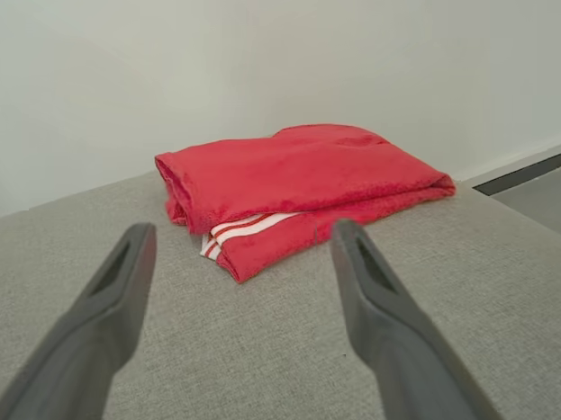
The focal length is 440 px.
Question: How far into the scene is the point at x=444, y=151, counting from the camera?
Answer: 84.4 cm

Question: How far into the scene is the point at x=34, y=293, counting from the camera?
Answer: 29.9 cm

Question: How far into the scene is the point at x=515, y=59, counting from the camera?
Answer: 81.2 cm

